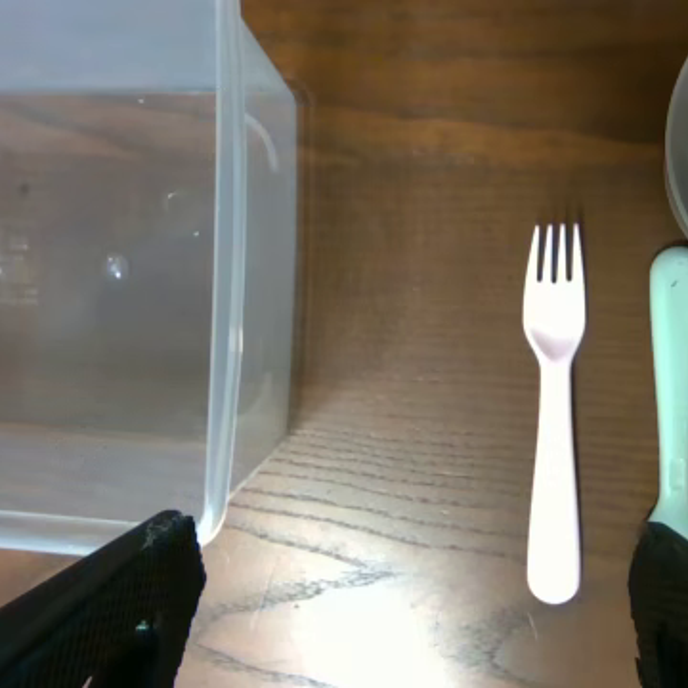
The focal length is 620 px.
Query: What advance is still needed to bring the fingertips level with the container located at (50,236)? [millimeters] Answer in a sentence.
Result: Along the tool axis, the container located at (50,236) sits beyond the tool tip by 213 mm.
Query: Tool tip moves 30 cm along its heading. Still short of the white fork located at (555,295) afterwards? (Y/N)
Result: N
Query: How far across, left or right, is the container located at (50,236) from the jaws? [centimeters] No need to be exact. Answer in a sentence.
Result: Centering the tool tip on the container located at (50,236) calls for a sideways translation of 17 cm left.
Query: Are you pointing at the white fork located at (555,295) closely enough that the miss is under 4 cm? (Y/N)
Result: N
